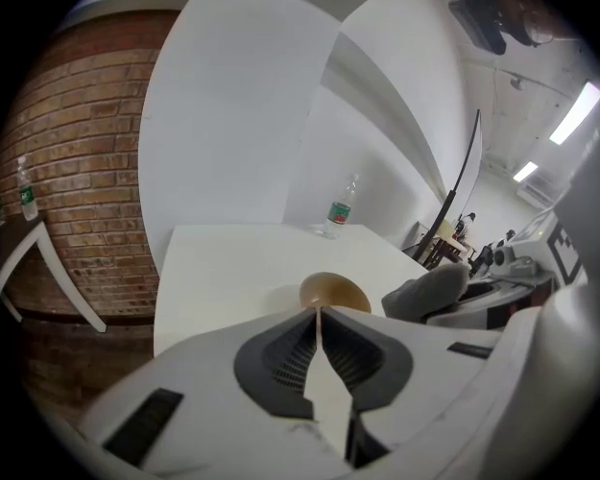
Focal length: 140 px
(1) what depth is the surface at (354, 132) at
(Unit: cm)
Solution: Roughly 60.2 centimetres.
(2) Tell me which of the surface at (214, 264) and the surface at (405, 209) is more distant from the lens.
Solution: The surface at (405, 209).
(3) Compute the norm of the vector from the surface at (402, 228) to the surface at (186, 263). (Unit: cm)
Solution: Roughly 194.1 centimetres.
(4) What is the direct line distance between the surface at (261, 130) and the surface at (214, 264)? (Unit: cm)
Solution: Roughly 33.1 centimetres.
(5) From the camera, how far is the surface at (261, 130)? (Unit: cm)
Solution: Roughly 30.1 centimetres.
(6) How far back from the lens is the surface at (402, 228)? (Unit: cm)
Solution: Roughly 150.8 centimetres.
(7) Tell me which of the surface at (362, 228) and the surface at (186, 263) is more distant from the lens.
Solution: The surface at (362, 228).
